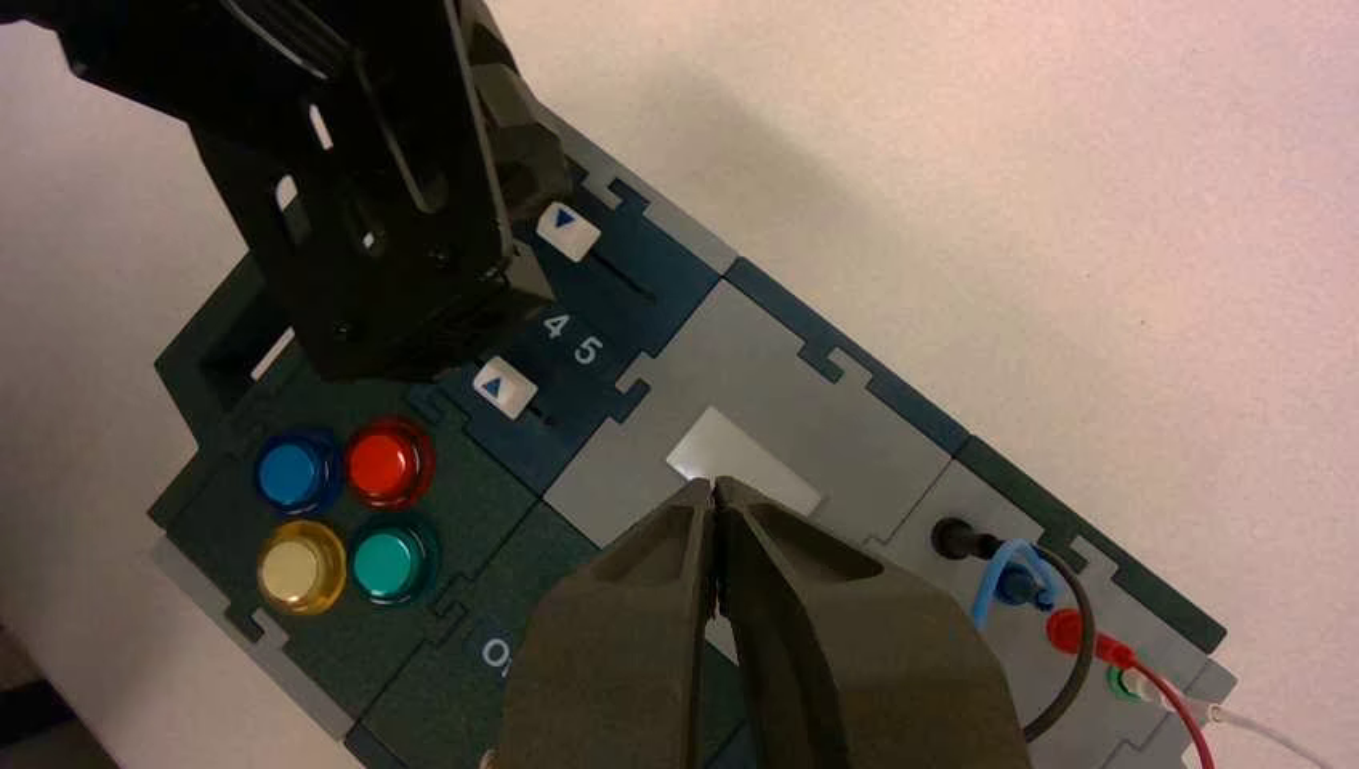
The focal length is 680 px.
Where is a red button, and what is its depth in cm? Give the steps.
Position in the image: (388, 457)
Edge pixels: (390, 418), (390, 507)
Size in the image = 507 - 418 = 89 px
Physical size: about 3.1 cm
Distance = focal length * physical size / size in the image = 680 * 3.1 / 89 = 23.7 cm
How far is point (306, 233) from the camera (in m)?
0.14
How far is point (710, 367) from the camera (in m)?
0.23
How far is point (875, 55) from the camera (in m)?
0.33
